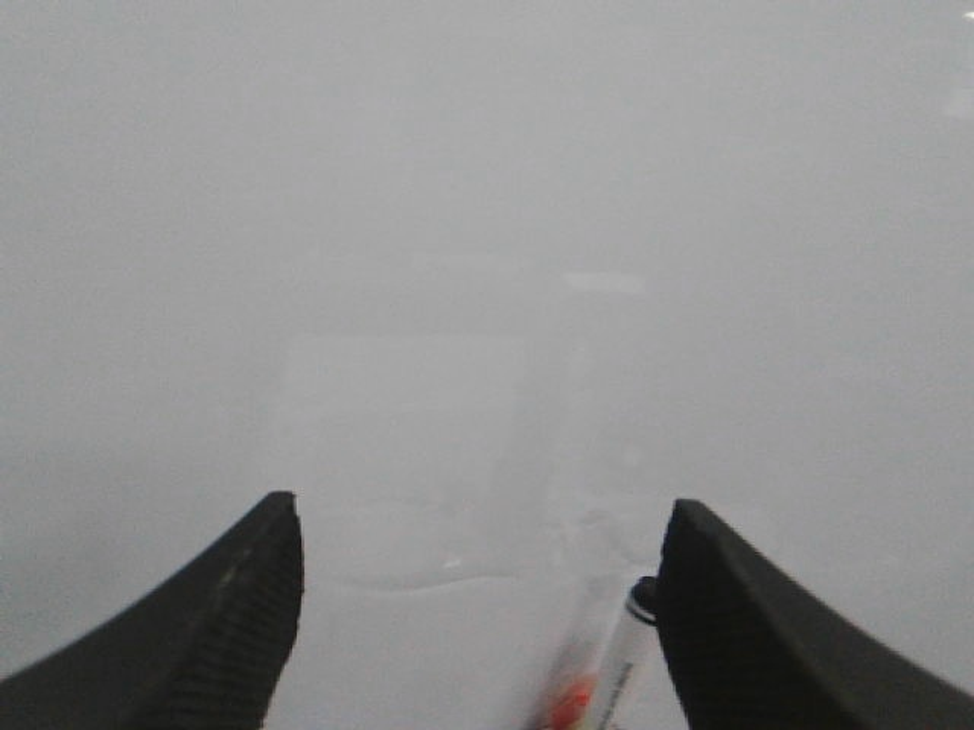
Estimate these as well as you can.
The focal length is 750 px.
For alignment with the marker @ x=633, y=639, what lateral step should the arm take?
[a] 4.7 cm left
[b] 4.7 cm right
b
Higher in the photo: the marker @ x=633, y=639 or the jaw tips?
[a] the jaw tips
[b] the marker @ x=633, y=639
a
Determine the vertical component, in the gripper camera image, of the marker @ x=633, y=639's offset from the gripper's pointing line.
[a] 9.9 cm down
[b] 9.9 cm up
a
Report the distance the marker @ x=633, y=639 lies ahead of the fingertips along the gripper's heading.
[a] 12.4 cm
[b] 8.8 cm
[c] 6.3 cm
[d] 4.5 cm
b
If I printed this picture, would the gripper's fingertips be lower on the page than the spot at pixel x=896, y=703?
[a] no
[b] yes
a
